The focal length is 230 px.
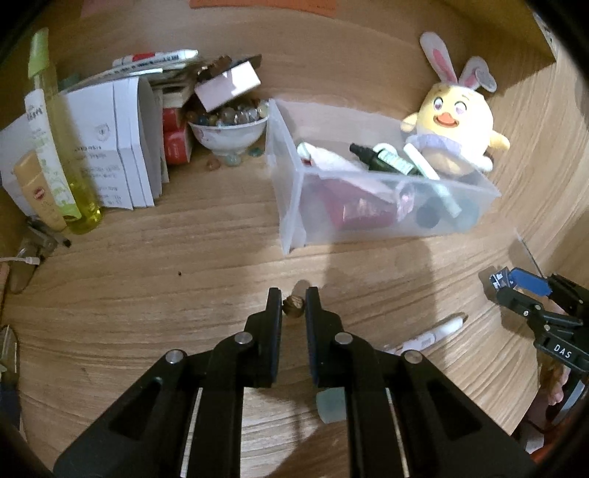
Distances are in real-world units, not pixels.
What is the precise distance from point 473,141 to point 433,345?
327 millimetres

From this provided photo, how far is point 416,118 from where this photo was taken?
351mm

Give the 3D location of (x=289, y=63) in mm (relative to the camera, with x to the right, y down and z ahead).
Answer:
(-7, -258, 261)

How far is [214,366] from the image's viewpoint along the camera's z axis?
60mm

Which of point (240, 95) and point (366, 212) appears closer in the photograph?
point (366, 212)

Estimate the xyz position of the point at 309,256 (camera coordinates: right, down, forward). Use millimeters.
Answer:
(12, 15, 184)

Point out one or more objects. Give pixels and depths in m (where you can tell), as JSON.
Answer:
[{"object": "small brown bead", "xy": [293, 306], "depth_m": 0.128}, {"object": "yellow bottle", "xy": [63, 154]}, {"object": "clear bin", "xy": [291, 205]}, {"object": "white booklets", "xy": [122, 143], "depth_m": 0.138}, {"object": "wooden desk", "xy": [184, 279], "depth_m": 0.153}]

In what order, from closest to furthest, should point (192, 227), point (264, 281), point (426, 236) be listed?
point (264, 281) < point (192, 227) < point (426, 236)

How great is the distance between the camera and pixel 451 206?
18.3cm

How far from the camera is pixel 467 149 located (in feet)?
0.837

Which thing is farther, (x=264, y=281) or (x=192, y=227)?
(x=192, y=227)

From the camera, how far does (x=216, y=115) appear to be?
0.734 ft

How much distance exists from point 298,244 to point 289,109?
165 millimetres

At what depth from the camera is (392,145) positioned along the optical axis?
0.970 ft

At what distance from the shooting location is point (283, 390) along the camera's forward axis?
0.368ft

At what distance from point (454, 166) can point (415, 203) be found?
6.69 inches

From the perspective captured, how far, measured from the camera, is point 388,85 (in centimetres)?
31.7

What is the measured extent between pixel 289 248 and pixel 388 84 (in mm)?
360
